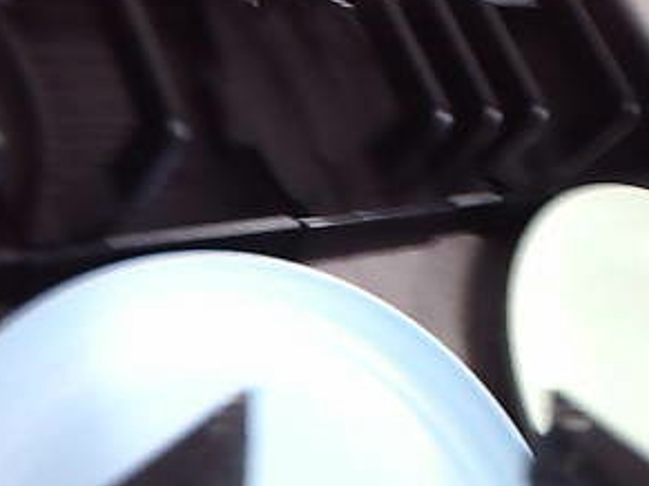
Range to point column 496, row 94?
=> 354 millimeters.
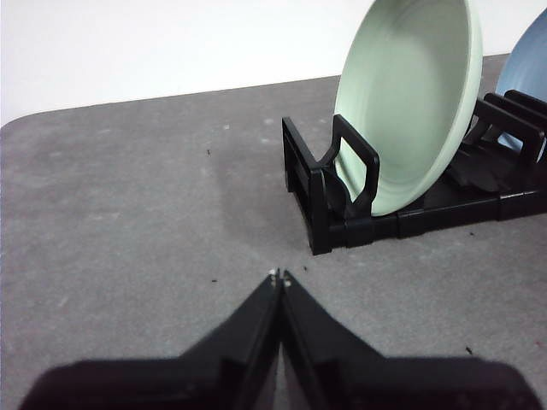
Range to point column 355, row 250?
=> 334 millimeters.
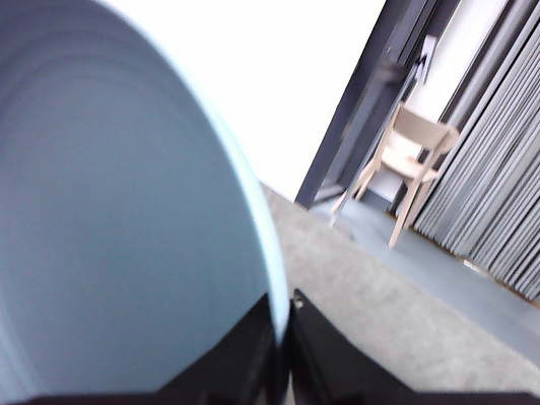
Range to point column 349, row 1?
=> 1268 millimeters.
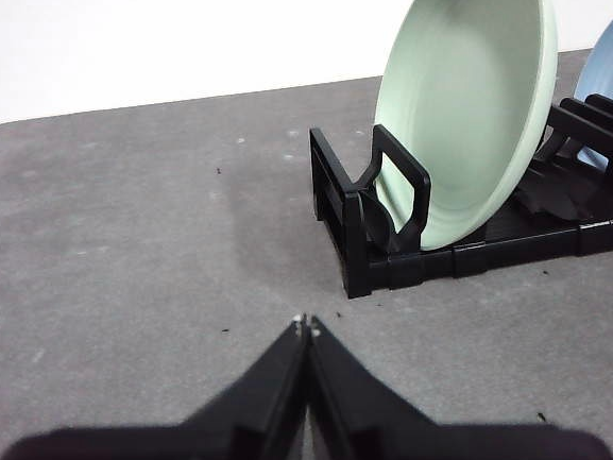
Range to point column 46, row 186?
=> 518 millimeters.
